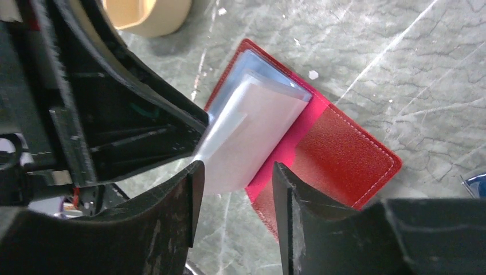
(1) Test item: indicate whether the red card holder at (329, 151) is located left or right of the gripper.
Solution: Right!
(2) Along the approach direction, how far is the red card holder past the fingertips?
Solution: Around 24 millimetres to go.
